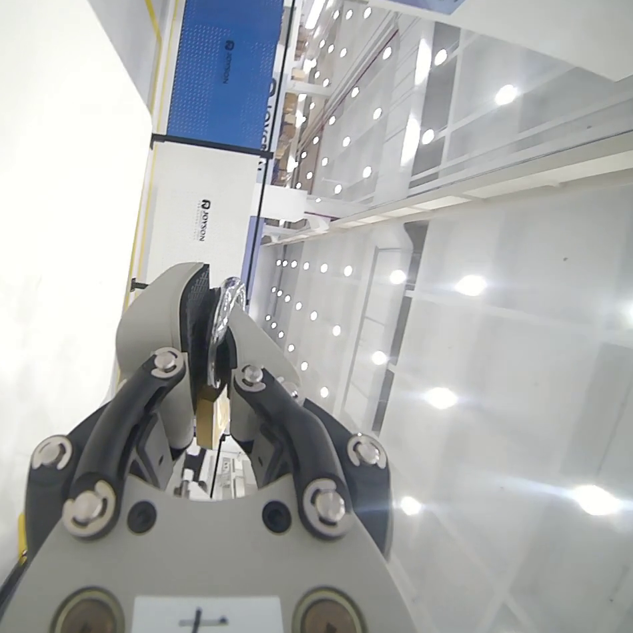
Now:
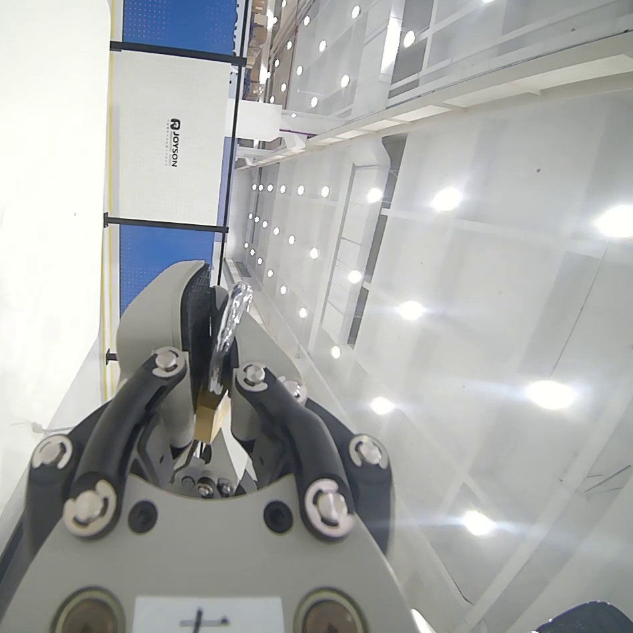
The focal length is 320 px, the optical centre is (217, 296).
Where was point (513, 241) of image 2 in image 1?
[544, 329]
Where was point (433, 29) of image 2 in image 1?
[451, 128]
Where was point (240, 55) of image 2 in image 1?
[268, 148]
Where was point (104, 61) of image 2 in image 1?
[143, 159]
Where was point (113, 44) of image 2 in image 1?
[156, 136]
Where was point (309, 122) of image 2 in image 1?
[332, 206]
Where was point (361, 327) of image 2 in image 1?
[387, 413]
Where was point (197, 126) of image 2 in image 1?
[226, 206]
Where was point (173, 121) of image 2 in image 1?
[204, 202]
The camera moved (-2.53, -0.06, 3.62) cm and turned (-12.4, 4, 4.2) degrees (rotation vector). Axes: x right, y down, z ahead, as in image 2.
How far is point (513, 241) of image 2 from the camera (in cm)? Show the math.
Same point in image 1: (544, 329)
Lens distortion: too large to triangulate
Depth by eye ≈ 358.4 cm
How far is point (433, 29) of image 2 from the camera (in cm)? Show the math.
Same point in image 1: (451, 128)
Lens distortion: too large to triangulate
Depth by eye ≈ 397.5 cm
